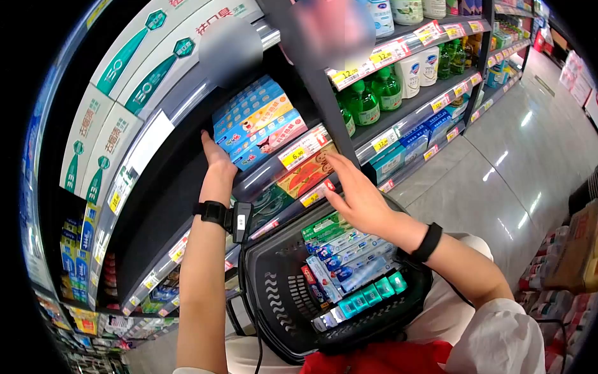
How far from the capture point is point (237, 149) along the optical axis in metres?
0.354

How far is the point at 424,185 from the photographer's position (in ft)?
2.505

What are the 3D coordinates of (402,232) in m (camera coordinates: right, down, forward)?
(0.146, 0.064, 0.247)

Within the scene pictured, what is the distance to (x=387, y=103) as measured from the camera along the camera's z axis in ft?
1.475

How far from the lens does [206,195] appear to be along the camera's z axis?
1.000ft

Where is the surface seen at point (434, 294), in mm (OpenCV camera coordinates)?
(263, 210, 273)

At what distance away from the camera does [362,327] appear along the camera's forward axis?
383mm

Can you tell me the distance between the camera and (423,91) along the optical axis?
0.464 metres

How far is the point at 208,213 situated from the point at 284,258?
45.5 cm

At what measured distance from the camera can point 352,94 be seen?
0.451m

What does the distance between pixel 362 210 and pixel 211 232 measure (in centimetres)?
23.0

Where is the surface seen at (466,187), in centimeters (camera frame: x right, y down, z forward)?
(76.0, -1.6, 65.5)

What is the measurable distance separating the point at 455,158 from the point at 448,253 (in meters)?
0.781

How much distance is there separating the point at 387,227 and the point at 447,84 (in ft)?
1.873

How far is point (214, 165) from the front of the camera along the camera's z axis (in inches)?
12.62

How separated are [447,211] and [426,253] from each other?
0.628m

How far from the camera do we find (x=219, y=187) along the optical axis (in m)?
0.316

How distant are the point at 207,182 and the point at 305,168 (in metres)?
0.221
